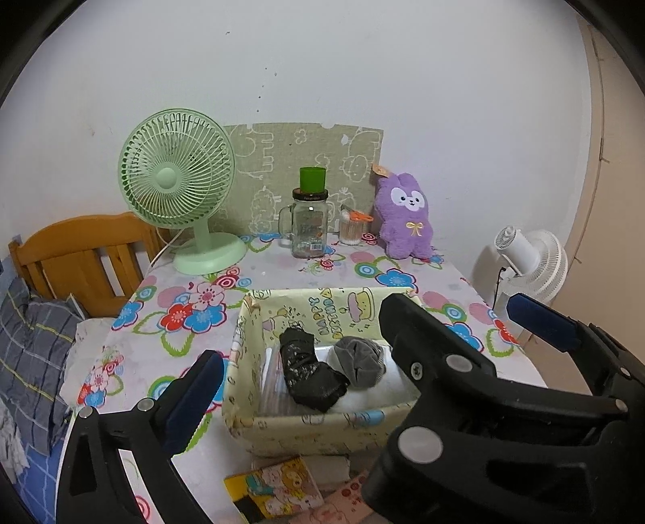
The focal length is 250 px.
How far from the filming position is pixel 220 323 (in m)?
0.357

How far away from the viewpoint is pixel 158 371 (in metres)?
0.267

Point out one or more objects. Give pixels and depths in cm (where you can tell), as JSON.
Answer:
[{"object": "black rolled sock", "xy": [308, 372], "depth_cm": 23.0}, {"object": "green desk fan", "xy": [177, 185], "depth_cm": 32.0}, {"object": "grey balled sock", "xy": [360, 363], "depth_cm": 22.0}, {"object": "wooden headboard", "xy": [81, 257]}, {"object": "pale yellow cartoon-print fabric box", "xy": [257, 423], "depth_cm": 14.4}, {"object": "purple plush bunny", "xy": [404, 217], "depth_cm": 53.1}]

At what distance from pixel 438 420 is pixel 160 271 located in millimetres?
575

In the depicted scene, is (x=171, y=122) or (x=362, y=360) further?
(x=171, y=122)

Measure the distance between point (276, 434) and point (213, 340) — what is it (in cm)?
22.5

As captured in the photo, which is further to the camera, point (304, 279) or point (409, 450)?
point (304, 279)

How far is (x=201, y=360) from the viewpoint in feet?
0.312

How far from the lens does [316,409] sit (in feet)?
0.710

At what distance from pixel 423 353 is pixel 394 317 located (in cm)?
2.5

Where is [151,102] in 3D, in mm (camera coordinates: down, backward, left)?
(-441, -372, 425)

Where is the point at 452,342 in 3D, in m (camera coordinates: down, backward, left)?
(0.017, -0.063, -0.036)

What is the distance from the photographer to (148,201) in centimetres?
32.5

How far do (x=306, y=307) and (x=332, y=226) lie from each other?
41.4 centimetres

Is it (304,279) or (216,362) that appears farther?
(304,279)

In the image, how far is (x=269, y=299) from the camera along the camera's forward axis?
0.881ft

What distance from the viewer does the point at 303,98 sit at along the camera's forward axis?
0.457 metres

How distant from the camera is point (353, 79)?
0.439 m
